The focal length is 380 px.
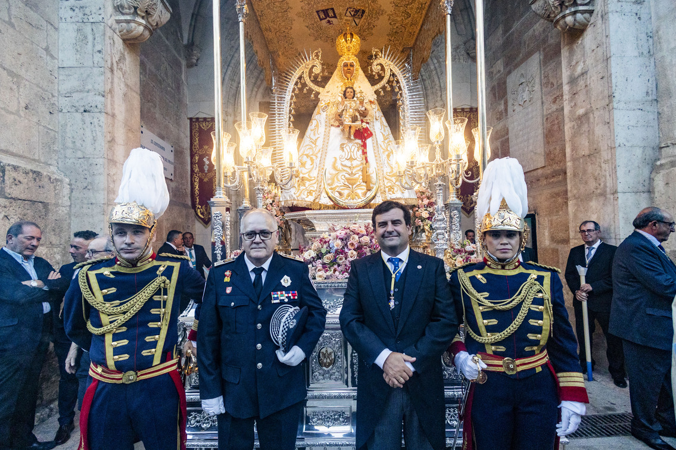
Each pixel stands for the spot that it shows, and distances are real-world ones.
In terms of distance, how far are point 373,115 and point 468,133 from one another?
393 centimetres

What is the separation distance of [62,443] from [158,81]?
565 centimetres

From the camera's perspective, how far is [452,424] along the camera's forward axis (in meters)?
2.84

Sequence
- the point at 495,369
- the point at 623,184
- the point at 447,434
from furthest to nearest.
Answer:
the point at 623,184
the point at 447,434
the point at 495,369

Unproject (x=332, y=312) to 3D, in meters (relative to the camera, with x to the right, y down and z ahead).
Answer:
(-0.05, 0.73, 3.10)

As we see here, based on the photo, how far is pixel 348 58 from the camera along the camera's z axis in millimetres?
4597

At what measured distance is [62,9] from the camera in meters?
4.03

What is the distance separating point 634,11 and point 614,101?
1.08 meters

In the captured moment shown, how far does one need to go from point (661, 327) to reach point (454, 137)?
2319 mm

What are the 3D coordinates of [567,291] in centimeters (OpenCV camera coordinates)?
(306, 89, 503)

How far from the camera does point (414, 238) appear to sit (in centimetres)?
448

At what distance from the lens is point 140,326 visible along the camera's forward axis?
6.25 feet

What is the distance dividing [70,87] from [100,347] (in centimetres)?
344

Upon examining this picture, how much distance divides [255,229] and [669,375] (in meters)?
3.54

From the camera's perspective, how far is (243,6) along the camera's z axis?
13.5 ft

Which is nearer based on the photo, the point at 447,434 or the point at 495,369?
the point at 495,369

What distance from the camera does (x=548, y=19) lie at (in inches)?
189

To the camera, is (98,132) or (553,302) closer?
(553,302)

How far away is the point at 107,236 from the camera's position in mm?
3311

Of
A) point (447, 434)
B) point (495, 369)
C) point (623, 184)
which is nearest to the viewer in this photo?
point (495, 369)

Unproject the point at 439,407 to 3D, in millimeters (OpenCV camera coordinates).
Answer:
(526, 950, 1952)

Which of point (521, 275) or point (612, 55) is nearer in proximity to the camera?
point (521, 275)

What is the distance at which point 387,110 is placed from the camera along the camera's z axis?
1052cm
